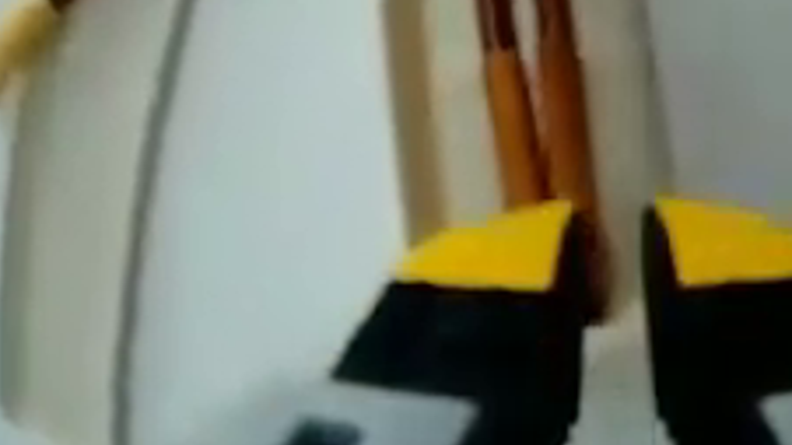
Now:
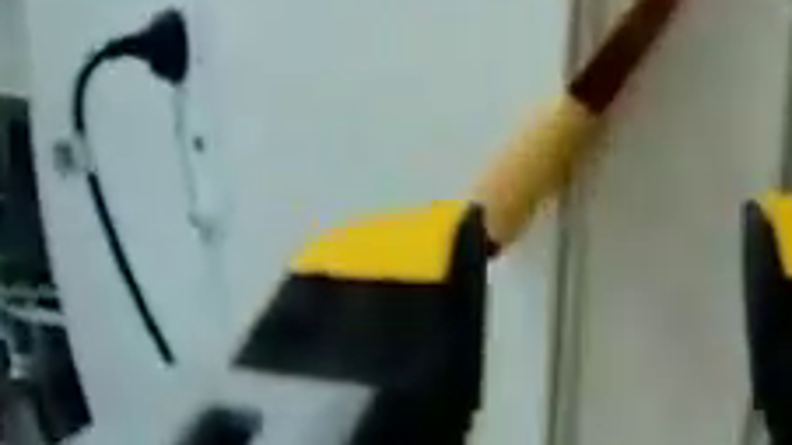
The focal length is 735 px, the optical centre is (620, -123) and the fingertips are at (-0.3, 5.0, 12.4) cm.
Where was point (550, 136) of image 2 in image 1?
[24, 20]
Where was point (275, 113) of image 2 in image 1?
out of view
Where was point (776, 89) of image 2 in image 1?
[166, 22]
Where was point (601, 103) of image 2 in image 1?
[61, 4]
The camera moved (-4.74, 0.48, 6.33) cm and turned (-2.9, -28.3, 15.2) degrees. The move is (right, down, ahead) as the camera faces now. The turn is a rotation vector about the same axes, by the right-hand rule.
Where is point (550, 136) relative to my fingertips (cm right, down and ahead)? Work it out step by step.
Match in image 1: (24, 20)
Lens distortion: too large to triangulate
Depth by eye ≈ 16.0 cm
Right of the camera ≈ -1.6 cm
Down from the camera ≈ 5.9 cm
Offset = (right, down, depth) − fingertips = (-1.6, 5.9, 16.0) − (-0.3, 5.0, 12.4) = (-1.3, 0.9, 3.6) cm
Would closing now pinch that exact spot? no
